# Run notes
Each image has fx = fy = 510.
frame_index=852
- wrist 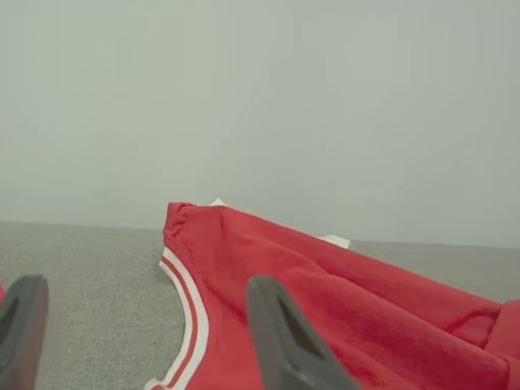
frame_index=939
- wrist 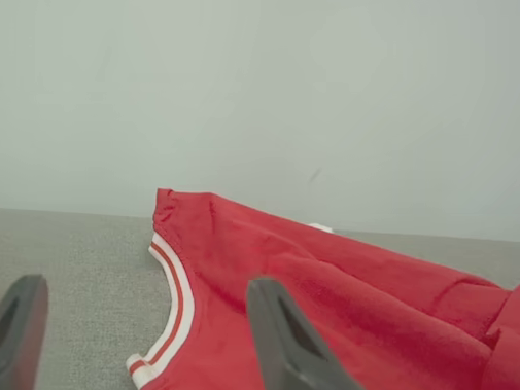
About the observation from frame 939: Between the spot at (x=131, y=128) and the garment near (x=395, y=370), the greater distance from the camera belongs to the spot at (x=131, y=128).
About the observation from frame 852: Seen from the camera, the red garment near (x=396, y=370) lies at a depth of 29 centimeters.
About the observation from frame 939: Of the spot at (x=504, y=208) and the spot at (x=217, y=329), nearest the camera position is the spot at (x=217, y=329).
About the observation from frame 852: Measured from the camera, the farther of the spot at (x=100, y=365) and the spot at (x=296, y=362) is the spot at (x=100, y=365).
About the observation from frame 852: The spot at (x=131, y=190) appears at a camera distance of 63 centimeters.
